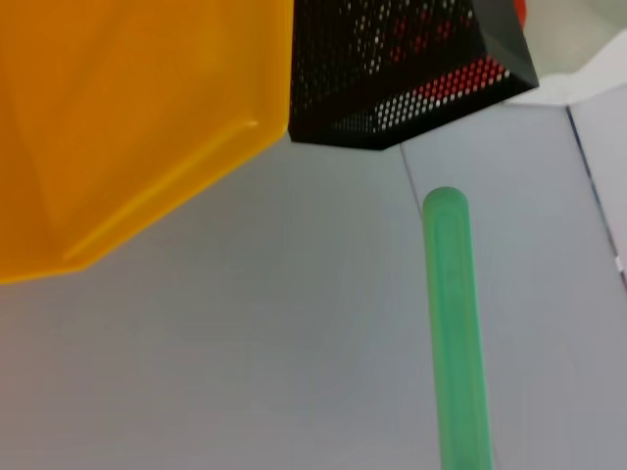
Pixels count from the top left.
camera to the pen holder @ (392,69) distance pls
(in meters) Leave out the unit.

0.183

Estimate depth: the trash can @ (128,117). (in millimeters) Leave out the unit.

202

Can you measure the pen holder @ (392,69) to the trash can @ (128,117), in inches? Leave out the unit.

3.5

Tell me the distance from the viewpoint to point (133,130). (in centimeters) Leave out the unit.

20.0

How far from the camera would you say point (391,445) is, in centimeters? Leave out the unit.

45.6

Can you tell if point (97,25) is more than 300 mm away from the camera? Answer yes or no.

no

